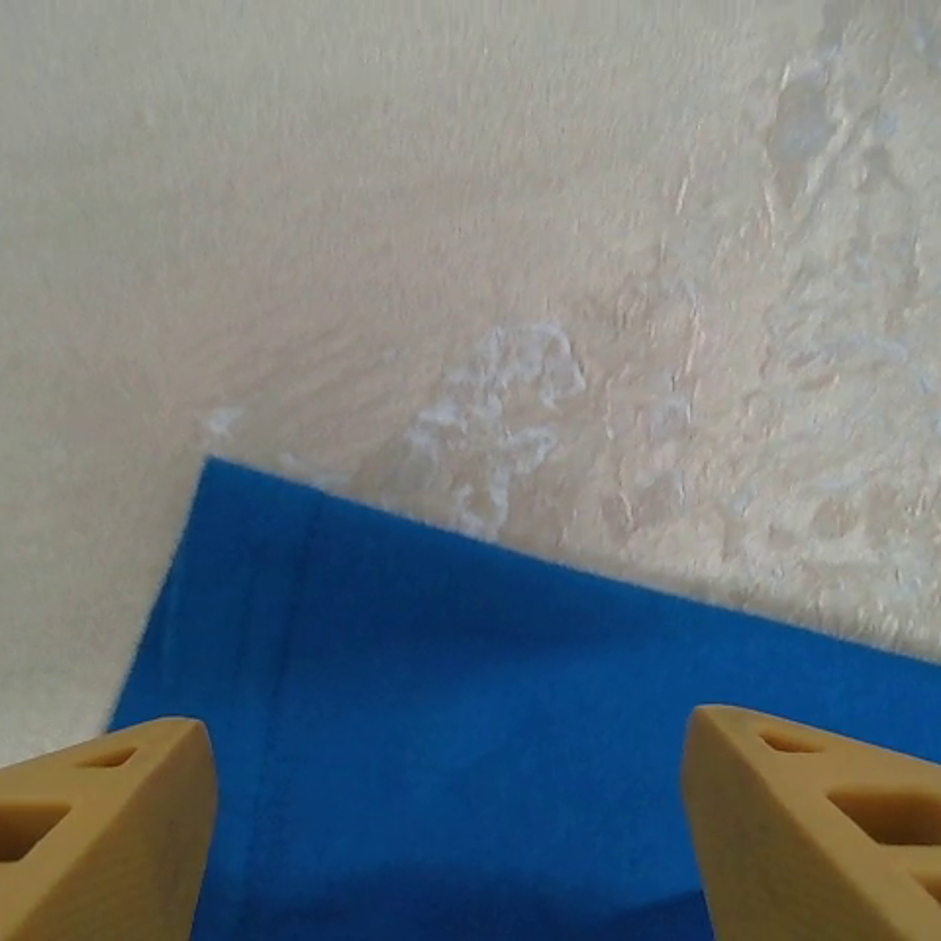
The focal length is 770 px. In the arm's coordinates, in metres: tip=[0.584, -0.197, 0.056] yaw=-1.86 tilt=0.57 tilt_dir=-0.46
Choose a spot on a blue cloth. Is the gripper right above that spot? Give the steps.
Blue cloth: at (445, 716)
Going straight down, the gripper lands at: (421, 696)
Gap right in the picture ≈ 0.004 m
Gap up in the picture ≈ -0.003 m
Picture right, in the arm's axes = (cos(yaw), sin(yaw)) = (cos(-1.86), sin(-1.86)) = (-0.285, -0.958)
Picture up, in the arm's axes = (-sin(yaw), cos(yaw)) = (0.958, -0.285)
Move = gap right × picture right + gap up × picture up = 0.004 × (-0.285, -0.958) + (-0.003) × (0.958, -0.285) = (-0.004, -0.003) m
Target = tip + move = (0.584, -0.197) + (-0.004, -0.003) = (0.580, -0.200) m
Distance to move = √((-0.004)² + (-0.003)²) = 0.005 m
Lined up (within 0.02 m)? 0.005 < 0.02, so yes
